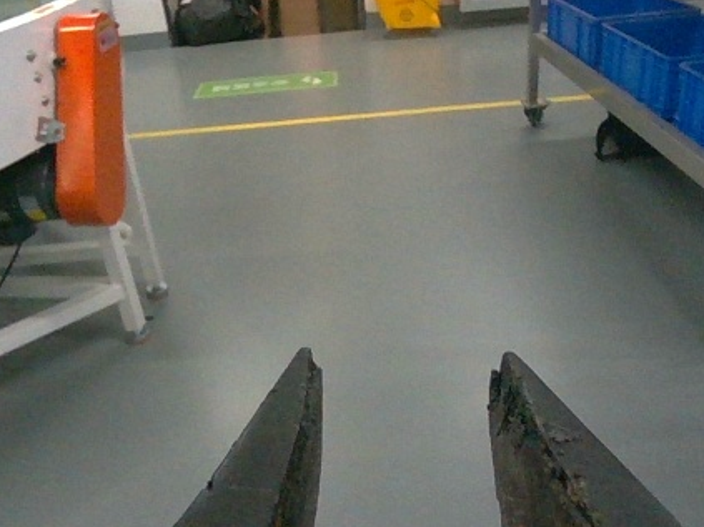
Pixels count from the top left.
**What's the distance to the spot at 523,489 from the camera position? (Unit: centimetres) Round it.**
I'd say 8 cm.

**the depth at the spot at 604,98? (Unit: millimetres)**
The spot at 604,98 sits about 2014 mm away.

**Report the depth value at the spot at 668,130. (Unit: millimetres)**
Its depth is about 1694 mm.

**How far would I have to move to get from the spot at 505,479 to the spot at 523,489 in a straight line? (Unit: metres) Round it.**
About 0.01 m apart.

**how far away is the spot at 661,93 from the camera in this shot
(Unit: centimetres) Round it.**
Approximately 175 cm.

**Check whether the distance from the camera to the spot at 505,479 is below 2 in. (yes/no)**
No

